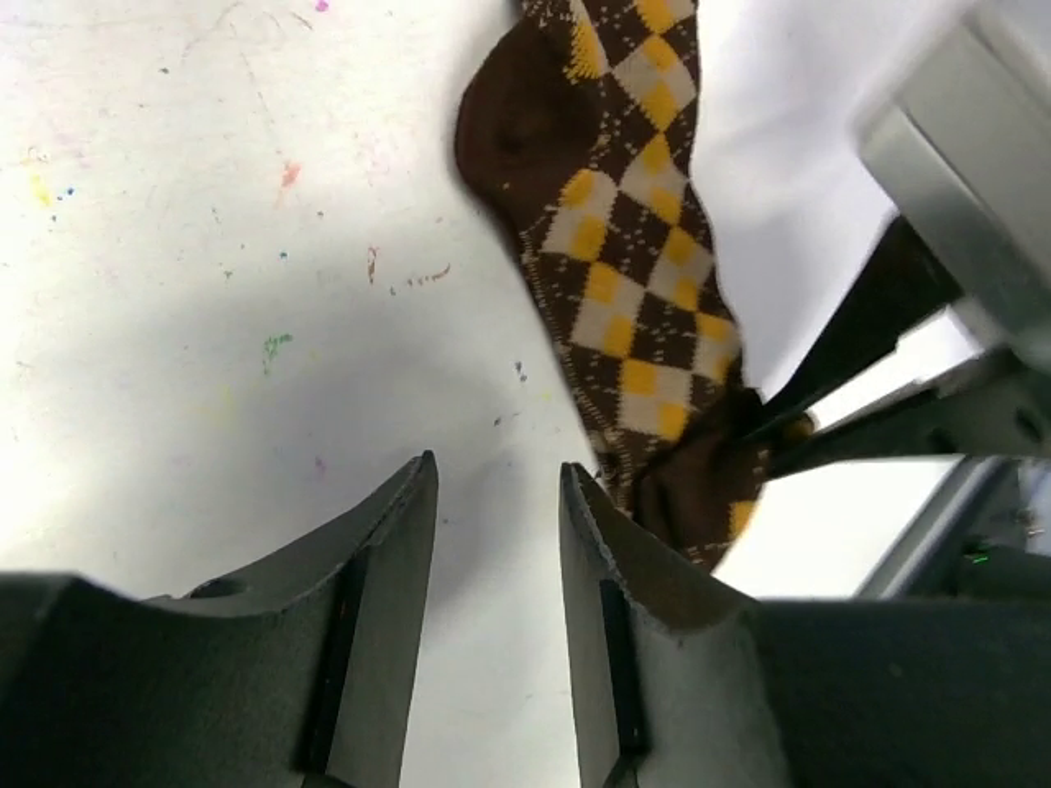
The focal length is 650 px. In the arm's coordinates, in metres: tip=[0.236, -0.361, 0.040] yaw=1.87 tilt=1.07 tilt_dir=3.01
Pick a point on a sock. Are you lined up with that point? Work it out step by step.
Sock: at (578, 114)
Spot straight below the gripper: (438, 466)
Offset right in the picture ≈ 0.034 m
Offset up in the picture ≈ 0.101 m
Picture right, in the arm's axes = (cos(yaw), sin(yaw)) = (cos(1.87), sin(1.87)) = (-0.295, 0.956)
Picture up, in the arm's axes = (-sin(yaw), cos(yaw)) = (-0.956, -0.295)
Move = offset right × picture right + offset up × picture up = 0.034 × (-0.295, 0.956) + 0.101 × (-0.956, -0.295) = (-0.107, 0.003) m
Goal = tip + move = (0.236, -0.361) + (-0.107, 0.003) = (0.129, -0.358) m
Length of the move = √((-0.107)² + 0.003²) = 0.107 m
Lined up (within 0.02 m)? 0.107 ≥ 0.02, so no
